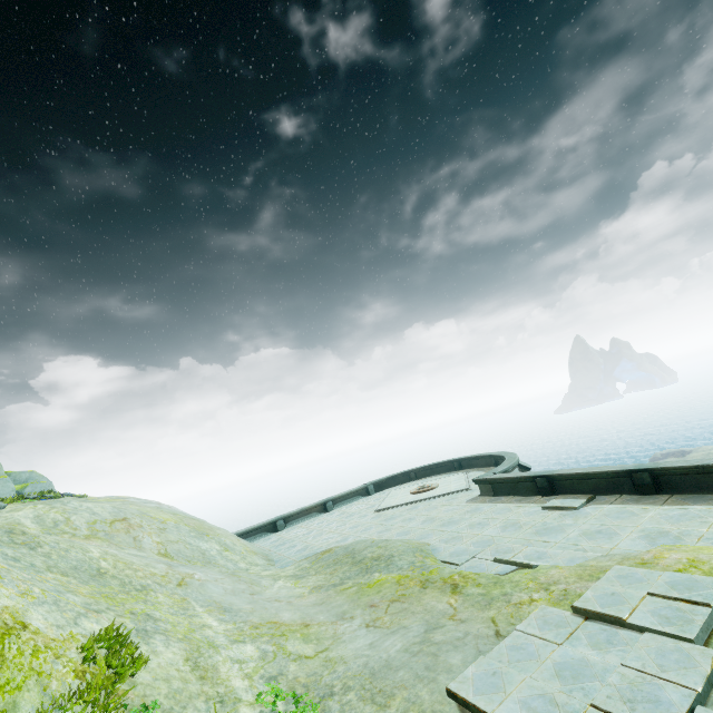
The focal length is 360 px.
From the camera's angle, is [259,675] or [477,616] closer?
[259,675]

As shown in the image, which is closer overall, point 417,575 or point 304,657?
point 304,657

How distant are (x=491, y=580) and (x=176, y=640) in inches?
253

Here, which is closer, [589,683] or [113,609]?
[589,683]

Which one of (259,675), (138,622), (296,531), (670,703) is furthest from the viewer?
(296,531)

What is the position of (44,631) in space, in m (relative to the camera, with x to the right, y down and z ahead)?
(-4.60, 4.04, 5.25)

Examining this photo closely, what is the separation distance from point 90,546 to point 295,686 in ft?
21.0

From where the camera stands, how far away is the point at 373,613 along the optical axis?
7.91m

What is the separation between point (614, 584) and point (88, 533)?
15269 mm

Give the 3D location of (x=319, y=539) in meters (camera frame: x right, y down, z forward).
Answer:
(-1.92, 9.43, 18.34)

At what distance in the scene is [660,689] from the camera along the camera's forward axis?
4.02 m

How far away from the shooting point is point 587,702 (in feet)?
13.6

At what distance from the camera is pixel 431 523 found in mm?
15625

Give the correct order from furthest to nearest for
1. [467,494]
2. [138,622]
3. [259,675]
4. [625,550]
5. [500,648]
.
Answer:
[467,494] > [625,550] > [138,622] > [259,675] > [500,648]

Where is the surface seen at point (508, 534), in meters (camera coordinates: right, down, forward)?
(5.06, 5.91, 11.86)

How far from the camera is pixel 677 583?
5586mm

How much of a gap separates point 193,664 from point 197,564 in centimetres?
864

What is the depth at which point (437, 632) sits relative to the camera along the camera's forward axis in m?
6.56

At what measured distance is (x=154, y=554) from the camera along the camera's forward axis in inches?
508

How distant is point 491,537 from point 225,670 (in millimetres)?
8991

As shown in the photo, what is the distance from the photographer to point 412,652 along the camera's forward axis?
242 inches

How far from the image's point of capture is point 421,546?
1219cm

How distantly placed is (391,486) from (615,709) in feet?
83.3
